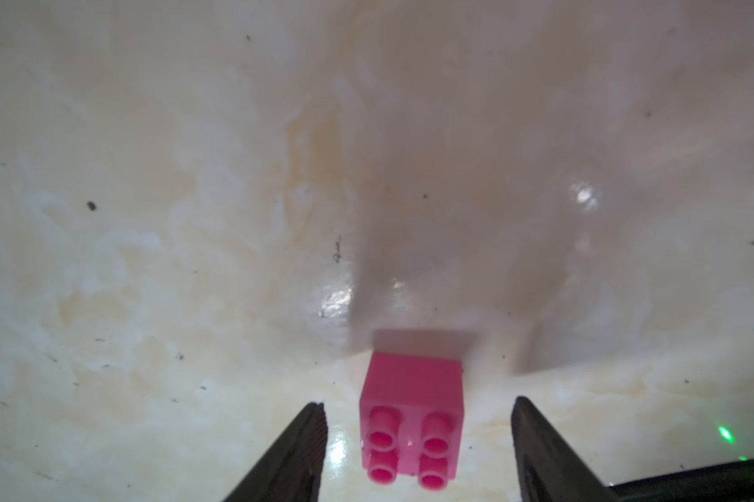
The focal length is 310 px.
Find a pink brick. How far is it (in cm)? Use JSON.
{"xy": [411, 403], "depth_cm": 9.7}
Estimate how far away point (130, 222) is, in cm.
10.0
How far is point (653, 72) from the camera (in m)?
0.073
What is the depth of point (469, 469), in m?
0.134
